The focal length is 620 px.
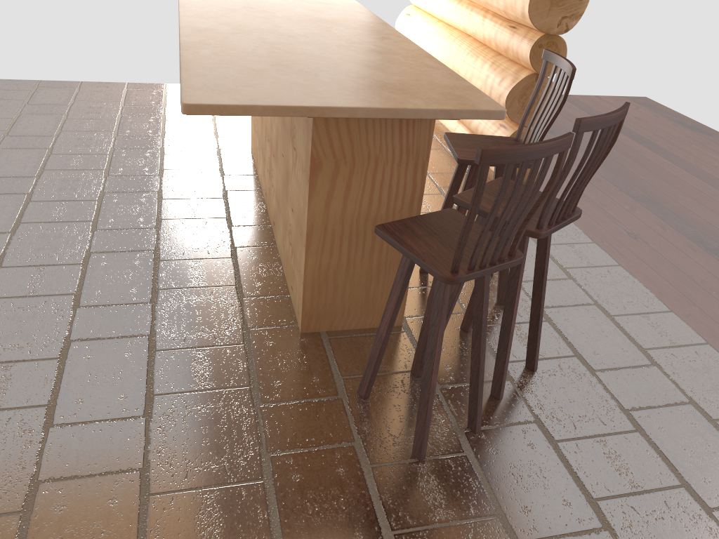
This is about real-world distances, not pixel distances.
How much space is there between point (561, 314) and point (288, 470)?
1.86m

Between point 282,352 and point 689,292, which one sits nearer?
point 282,352

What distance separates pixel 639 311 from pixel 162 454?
2.70 m

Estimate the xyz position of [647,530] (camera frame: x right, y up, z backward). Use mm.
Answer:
(1064, -963, -2298)

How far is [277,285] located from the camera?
3.46 metres

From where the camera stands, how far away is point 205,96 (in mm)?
2141

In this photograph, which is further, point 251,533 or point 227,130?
point 227,130

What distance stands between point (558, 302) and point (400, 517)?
5.97 feet

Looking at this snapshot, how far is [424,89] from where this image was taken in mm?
2494

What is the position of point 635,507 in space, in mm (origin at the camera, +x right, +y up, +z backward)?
(1055, -910, -2385)

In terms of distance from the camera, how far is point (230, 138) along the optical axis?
5.34 meters

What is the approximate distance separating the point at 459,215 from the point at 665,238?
268cm

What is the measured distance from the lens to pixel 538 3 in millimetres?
4261

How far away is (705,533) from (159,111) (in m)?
5.25

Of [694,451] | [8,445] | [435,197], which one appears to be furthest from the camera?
[435,197]

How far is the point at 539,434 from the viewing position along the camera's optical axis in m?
2.67

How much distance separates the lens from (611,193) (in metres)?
5.09

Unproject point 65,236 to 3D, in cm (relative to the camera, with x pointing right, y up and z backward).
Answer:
(-174, 19, -369)

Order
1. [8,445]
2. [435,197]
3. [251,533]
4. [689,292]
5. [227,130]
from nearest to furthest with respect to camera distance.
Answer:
[251,533]
[8,445]
[689,292]
[435,197]
[227,130]

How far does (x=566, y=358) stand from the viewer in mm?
3144

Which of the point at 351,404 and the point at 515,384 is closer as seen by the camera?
the point at 351,404

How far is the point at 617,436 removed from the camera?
2703 mm

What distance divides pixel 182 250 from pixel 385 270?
135 cm
